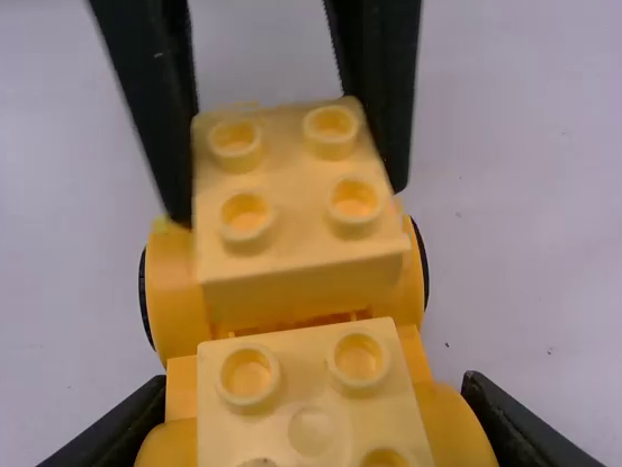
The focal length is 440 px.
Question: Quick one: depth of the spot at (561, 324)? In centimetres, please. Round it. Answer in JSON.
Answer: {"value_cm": 11}

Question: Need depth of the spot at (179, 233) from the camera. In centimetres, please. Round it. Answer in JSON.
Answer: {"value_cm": 9}

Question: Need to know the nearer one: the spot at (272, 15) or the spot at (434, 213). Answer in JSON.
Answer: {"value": "spot at (434, 213)"}

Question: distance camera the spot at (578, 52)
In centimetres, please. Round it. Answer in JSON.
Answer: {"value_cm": 19}

